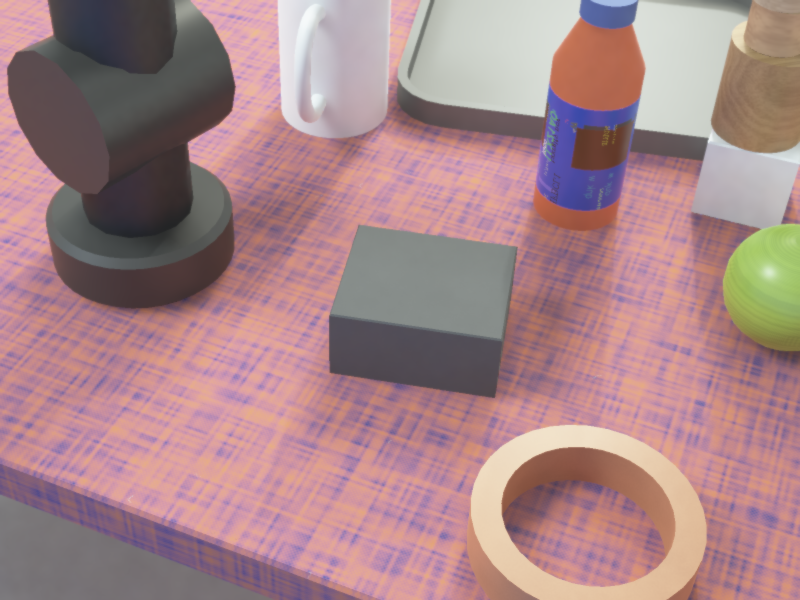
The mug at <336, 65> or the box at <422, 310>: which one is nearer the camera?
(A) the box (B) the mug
A
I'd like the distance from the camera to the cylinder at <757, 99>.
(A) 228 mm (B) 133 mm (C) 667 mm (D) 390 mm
C
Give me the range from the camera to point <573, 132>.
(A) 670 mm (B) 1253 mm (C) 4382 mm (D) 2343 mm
A
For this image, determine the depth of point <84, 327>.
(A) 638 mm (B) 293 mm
A
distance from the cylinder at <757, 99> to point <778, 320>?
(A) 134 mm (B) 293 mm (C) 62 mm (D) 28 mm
A
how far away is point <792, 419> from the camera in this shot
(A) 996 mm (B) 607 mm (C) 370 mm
B
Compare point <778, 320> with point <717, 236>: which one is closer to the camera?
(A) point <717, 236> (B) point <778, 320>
B
